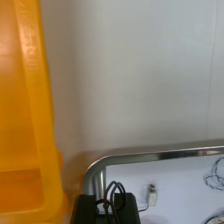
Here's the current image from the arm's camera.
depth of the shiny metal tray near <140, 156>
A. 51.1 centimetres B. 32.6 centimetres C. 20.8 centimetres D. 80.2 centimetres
C
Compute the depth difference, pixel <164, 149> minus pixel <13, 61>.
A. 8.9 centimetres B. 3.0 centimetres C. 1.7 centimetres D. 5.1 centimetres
D
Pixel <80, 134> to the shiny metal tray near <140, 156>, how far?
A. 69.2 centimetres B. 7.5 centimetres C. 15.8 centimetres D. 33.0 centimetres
B
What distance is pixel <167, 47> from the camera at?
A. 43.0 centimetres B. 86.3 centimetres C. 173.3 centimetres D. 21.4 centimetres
D
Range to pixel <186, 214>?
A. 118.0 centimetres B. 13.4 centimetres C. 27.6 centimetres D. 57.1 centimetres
C
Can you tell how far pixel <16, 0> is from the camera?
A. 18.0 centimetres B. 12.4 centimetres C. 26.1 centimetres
B
